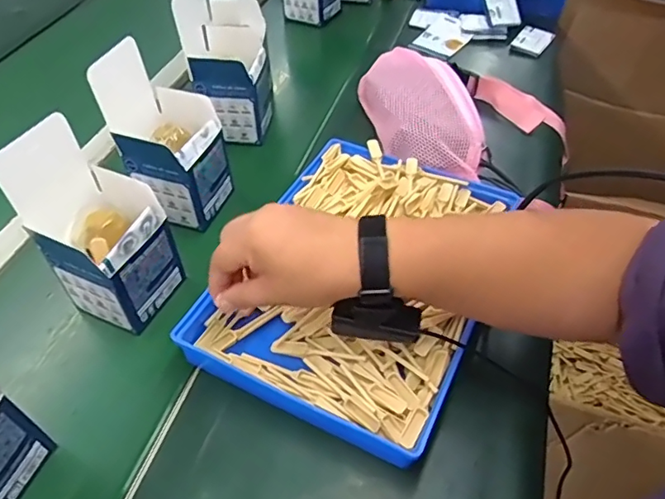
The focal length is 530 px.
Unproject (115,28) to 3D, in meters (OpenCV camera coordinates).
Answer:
(-0.514, -0.523, 1.243)

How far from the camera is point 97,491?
1.505 feet

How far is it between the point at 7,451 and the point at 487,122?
2.158ft

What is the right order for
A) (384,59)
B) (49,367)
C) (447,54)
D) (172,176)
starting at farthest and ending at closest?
(447,54)
(384,59)
(172,176)
(49,367)

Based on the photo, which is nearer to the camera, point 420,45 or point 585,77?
point 420,45

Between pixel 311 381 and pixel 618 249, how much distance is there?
263 millimetres

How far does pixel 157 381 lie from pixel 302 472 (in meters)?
0.181

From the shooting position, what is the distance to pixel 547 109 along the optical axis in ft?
2.353

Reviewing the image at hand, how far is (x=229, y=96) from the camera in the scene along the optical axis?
661 mm

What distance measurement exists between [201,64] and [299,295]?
1.207ft

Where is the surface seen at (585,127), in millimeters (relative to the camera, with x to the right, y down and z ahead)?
(492, -237, 1021)

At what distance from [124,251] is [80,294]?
0.249 ft

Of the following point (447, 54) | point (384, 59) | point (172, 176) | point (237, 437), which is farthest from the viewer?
point (447, 54)

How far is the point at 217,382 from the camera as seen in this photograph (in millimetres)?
475

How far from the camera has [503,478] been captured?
0.417 m

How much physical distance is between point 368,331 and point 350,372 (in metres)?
0.055

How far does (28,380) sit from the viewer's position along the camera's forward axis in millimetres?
478

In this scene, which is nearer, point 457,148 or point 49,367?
point 49,367

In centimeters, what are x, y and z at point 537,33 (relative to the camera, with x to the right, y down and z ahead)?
(33.7, -35.6, 86.4)

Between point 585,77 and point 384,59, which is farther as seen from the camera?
point 585,77

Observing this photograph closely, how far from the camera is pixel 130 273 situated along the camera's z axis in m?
0.467

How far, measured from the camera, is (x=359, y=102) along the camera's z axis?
74.2 cm

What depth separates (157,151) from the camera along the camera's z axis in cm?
52.0
